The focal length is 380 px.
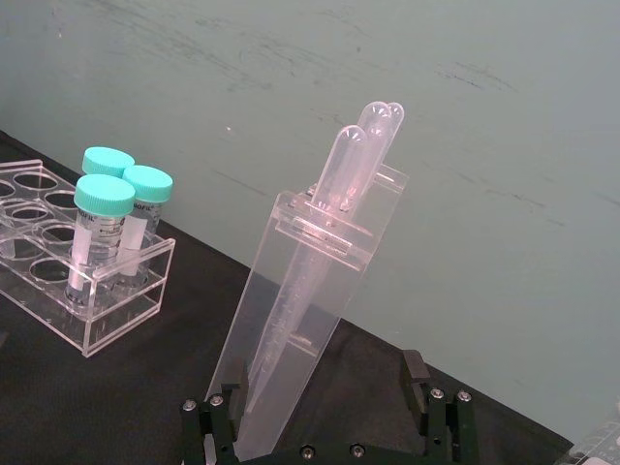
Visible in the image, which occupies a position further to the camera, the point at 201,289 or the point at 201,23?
the point at 201,23

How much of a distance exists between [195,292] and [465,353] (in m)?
0.524

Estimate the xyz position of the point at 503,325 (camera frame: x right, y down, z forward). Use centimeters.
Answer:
(32.9, 15.5, 64.0)

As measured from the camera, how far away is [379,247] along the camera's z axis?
0.671m

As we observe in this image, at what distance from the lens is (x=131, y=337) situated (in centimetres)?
30.3

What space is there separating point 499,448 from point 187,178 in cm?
66.0

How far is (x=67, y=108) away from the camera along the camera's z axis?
79.3 centimetres

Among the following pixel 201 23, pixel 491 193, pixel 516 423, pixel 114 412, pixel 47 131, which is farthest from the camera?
pixel 47 131

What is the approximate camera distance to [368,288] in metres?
0.707

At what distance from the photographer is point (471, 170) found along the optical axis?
1.889 ft

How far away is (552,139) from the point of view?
0.528 m

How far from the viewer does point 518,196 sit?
565mm

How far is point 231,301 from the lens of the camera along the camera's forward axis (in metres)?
0.384

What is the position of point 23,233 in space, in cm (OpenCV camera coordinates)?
(-20.0, 0.0, 26.6)

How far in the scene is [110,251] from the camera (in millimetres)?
258

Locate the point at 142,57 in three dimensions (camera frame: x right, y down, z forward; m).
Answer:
(-0.306, -0.326, 0.700)

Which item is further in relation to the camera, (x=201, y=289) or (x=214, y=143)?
(x=214, y=143)

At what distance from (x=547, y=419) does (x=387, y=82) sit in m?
0.646

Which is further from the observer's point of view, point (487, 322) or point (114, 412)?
point (487, 322)

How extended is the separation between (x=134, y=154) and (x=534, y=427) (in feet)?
2.598

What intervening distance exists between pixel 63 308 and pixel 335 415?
0.749 ft

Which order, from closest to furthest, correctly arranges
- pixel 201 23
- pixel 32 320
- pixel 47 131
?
pixel 32 320, pixel 201 23, pixel 47 131

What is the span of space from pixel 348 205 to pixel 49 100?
89.1 cm
